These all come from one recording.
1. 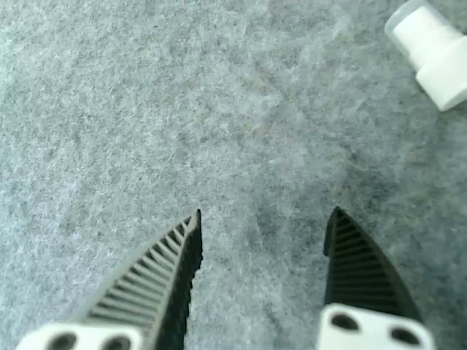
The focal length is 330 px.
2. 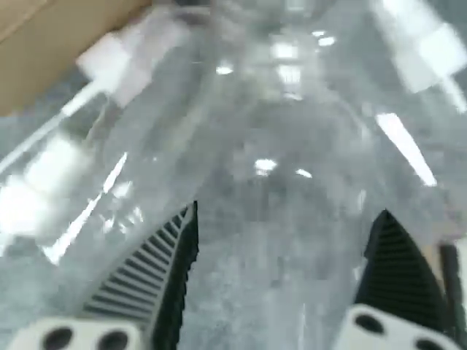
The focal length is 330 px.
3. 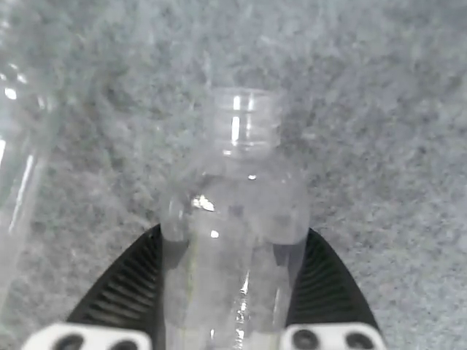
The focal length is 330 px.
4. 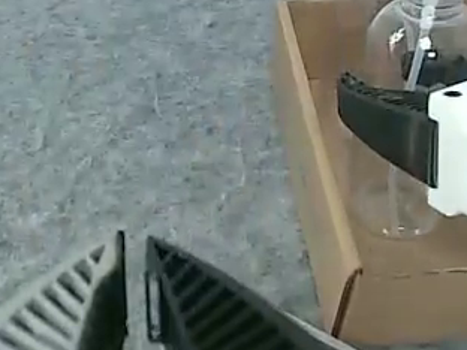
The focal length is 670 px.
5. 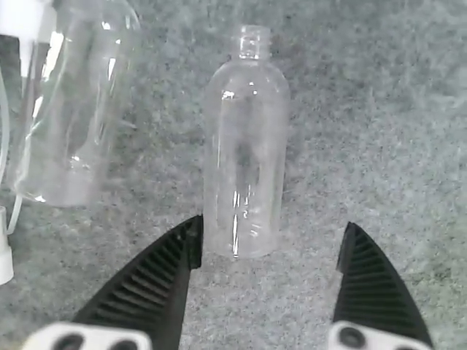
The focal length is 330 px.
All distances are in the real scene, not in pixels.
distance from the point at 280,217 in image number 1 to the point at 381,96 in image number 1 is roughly 6.8 centimetres
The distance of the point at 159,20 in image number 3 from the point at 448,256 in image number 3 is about 14.8 centimetres.
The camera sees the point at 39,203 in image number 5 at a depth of 18.4 centimetres.
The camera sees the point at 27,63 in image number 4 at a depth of 41.3 centimetres.
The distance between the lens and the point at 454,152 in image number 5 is 21.0 centimetres.
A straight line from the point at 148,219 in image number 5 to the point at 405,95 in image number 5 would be 16.9 centimetres long.
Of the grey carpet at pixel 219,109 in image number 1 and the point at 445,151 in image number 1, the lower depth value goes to the point at 445,151 in image number 1.
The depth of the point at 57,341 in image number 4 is 9.6 centimetres.
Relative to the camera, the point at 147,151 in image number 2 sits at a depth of 14.0 centimetres.
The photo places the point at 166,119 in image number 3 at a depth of 11.9 centimetres.
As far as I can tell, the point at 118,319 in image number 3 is 8.3 centimetres from the camera.
